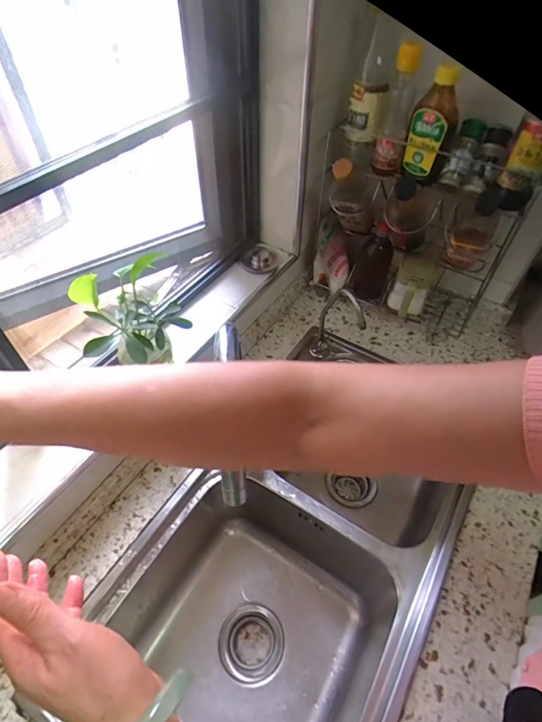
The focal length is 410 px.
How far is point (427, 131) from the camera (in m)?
0.617
